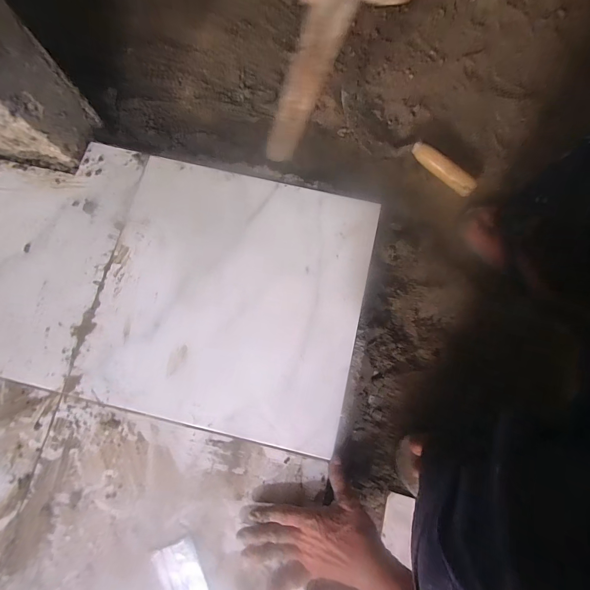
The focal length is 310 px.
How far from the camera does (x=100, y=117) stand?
0.549 metres

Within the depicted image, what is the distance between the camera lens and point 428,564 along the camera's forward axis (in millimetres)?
184

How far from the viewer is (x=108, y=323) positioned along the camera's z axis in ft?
1.562

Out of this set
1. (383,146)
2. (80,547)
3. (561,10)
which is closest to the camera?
(80,547)

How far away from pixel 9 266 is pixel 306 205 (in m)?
0.477

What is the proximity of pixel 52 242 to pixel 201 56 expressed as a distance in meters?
0.472

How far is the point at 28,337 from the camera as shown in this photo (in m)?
0.471

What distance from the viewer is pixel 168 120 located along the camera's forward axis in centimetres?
60.3

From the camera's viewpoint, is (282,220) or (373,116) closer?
(282,220)

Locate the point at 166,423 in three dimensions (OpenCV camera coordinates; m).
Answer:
(-0.183, 0.183, 0.449)

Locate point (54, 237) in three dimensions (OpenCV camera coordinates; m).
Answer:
(-0.387, -0.092, 0.504)

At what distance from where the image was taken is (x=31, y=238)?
0.503 m

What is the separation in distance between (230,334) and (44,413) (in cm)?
28.3

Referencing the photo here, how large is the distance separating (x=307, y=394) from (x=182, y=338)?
0.203m

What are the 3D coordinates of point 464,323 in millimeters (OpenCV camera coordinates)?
(284, 47, 525)

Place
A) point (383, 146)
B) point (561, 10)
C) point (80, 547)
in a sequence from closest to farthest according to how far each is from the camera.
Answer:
point (80, 547) → point (383, 146) → point (561, 10)

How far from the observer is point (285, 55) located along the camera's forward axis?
639mm

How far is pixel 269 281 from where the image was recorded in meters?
0.492

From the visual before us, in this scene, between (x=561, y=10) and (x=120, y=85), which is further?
(x=561, y=10)

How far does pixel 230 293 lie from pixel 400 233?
0.307 meters

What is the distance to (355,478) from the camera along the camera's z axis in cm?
47.1

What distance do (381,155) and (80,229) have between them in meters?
0.537
